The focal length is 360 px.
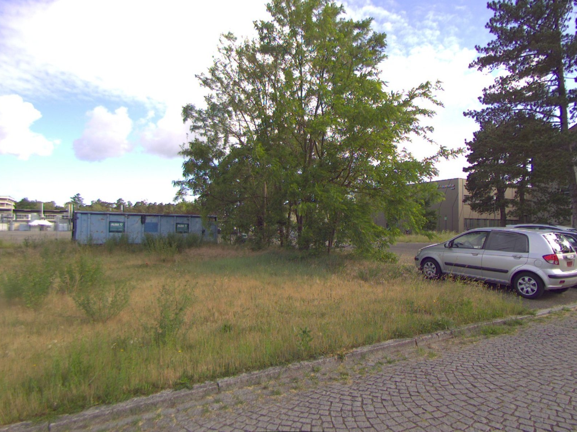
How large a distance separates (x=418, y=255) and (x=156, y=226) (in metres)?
12.5

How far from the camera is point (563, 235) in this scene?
324 inches

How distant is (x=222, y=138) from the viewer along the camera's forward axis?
50.5 ft

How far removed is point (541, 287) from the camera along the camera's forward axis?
862cm

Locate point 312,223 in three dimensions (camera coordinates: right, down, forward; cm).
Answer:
(83, 25, 1243)

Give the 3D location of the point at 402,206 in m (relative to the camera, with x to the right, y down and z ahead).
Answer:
(3.40, -0.29, 10.62)

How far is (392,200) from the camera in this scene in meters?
10.8

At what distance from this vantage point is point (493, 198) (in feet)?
156

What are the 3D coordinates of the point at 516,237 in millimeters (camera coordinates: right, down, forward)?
(5206, 482, 8057)

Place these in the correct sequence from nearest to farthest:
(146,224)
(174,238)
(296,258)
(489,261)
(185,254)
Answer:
(489,261)
(296,258)
(185,254)
(174,238)
(146,224)

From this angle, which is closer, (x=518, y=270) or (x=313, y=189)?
(x=518, y=270)

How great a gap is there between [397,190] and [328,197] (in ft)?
7.17

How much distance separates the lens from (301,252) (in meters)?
11.4

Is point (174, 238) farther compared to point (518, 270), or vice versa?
point (174, 238)

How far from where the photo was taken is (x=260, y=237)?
1422 centimetres

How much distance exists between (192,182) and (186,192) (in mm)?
1802

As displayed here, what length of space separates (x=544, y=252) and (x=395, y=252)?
26.9 feet

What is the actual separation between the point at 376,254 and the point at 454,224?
5773 cm

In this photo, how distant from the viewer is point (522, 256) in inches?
307

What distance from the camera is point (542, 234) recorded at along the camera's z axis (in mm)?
8670

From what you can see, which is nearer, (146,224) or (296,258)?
(296,258)

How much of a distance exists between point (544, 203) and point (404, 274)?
54102 millimetres

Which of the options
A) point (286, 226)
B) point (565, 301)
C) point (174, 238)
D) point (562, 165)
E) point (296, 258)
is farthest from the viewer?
point (562, 165)
